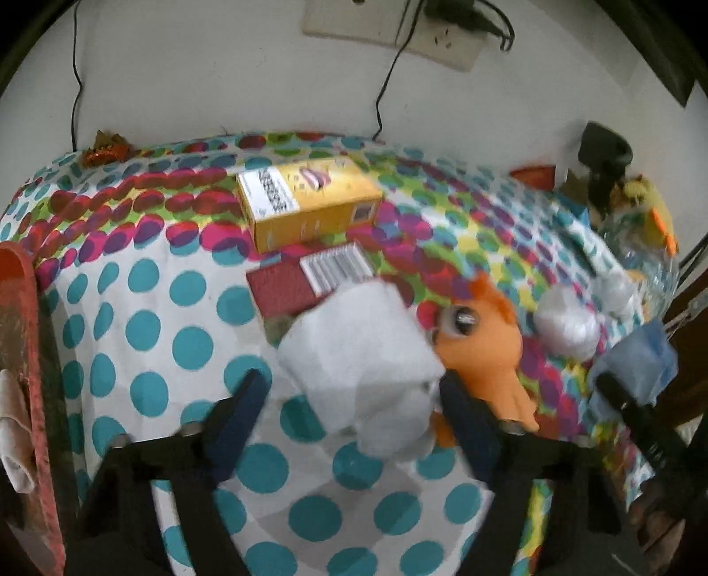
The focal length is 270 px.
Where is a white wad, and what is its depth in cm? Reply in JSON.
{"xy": [363, 367], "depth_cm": 9.4}
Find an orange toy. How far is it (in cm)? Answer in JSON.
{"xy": [486, 350], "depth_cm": 10.8}
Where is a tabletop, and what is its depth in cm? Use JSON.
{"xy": [146, 318], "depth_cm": 12.3}
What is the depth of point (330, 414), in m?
0.10
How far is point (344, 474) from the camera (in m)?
0.11
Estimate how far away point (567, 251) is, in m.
0.26
